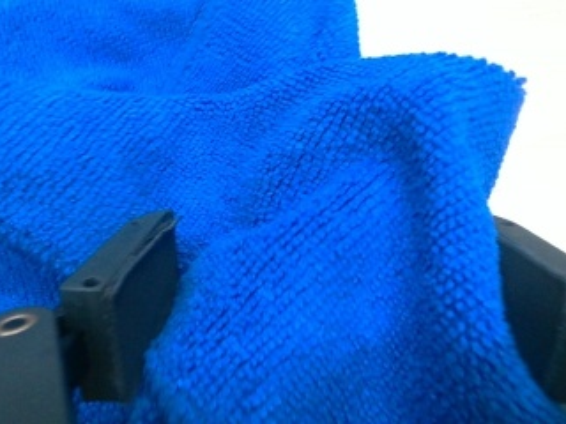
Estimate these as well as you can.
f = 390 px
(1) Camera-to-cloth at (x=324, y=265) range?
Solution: Depth: 8.2 centimeters.
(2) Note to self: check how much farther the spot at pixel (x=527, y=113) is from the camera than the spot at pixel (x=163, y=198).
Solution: I'd say 4.0 centimeters.
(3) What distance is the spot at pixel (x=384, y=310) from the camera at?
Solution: About 8.0 centimeters from the camera.
